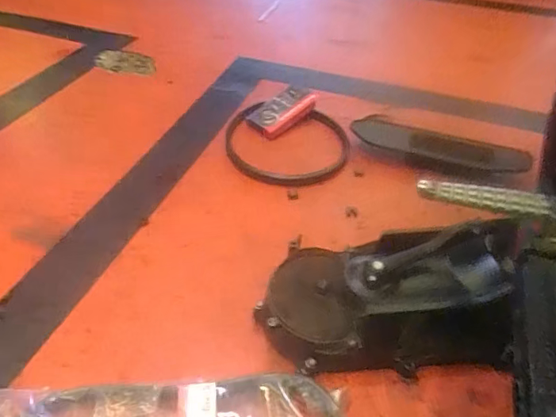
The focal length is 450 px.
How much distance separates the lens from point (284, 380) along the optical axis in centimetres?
50.0

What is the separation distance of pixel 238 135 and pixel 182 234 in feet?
0.929

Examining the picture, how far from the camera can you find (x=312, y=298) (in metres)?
0.542

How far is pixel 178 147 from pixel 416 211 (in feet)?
1.822

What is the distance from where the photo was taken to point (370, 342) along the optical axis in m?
0.522

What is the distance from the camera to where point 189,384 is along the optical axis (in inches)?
19.65

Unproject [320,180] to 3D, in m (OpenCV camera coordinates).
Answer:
(0.077, -0.051, 0.825)

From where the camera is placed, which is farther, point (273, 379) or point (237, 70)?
point (237, 70)

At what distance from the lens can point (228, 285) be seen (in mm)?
643

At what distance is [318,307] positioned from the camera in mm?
533

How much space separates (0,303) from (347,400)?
0.473m

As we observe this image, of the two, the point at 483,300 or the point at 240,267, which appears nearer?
the point at 483,300

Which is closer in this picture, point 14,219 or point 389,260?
point 389,260

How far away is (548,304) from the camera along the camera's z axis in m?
0.319

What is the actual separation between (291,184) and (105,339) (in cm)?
40.1

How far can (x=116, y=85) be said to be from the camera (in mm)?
1051

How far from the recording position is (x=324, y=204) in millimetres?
774

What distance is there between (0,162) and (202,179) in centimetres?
41.5

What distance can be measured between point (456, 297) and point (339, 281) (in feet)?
0.461

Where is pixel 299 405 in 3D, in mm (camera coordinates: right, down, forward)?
(23, 215, 493)

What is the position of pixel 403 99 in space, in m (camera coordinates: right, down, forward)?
(0.328, -0.286, 1.186)

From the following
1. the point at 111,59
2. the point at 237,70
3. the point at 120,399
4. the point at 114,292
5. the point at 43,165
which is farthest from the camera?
the point at 111,59

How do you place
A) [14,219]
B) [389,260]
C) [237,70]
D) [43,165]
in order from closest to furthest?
[389,260] → [14,219] → [43,165] → [237,70]
